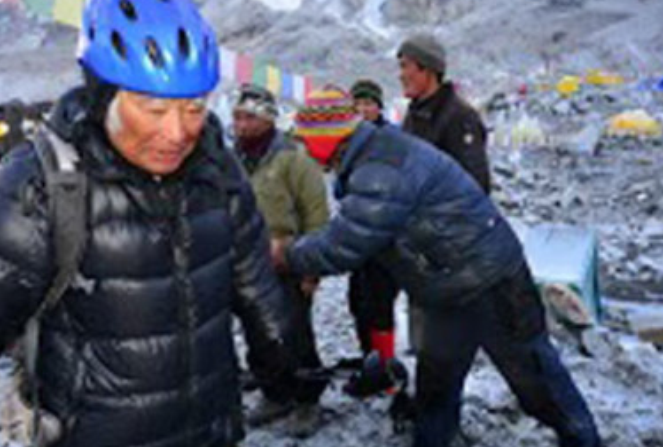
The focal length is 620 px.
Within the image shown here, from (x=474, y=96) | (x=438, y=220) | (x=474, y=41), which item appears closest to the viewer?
(x=438, y=220)

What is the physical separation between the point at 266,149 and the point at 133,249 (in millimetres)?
2231

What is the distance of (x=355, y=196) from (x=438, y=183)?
38cm

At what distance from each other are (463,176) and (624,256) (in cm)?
708

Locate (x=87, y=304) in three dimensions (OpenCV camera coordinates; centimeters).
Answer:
(-67, 22, 172)

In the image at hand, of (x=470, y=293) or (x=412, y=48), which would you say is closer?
(x=470, y=293)

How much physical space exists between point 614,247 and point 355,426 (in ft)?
22.7

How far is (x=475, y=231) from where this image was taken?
273cm

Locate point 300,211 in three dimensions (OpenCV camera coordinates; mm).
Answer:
(-193, -70, 3970)

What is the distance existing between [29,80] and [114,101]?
78.5m

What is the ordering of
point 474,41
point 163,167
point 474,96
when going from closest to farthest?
point 163,167 < point 474,96 < point 474,41

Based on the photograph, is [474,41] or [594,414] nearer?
[594,414]

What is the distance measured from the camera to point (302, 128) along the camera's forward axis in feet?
10.7

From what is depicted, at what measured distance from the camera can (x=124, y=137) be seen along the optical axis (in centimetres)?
169

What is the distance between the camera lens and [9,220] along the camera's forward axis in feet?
5.20

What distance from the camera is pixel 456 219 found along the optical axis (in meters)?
2.72

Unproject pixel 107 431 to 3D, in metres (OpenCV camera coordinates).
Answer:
(-0.64, 0.60, 1.77)

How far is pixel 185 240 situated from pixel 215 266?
15cm

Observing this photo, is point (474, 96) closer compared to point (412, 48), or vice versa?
point (412, 48)

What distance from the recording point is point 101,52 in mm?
1675

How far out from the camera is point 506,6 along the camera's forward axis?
77271 millimetres

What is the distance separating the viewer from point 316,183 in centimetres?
391

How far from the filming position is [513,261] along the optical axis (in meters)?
2.79
